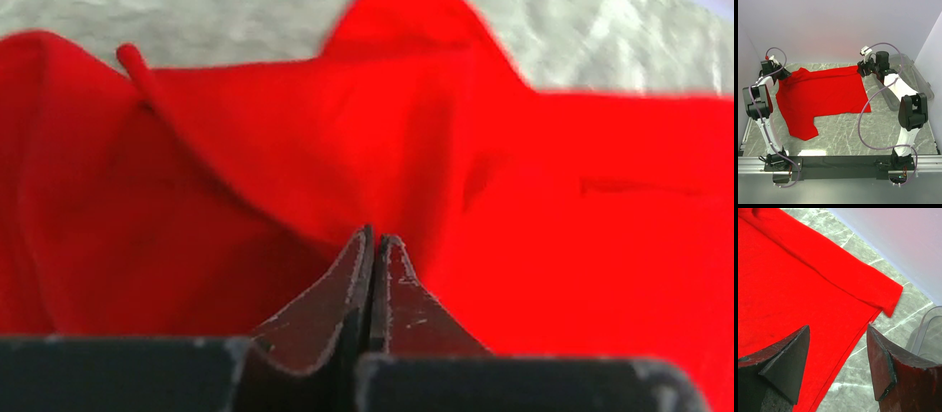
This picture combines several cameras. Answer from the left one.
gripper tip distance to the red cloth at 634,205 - 9.1 inches
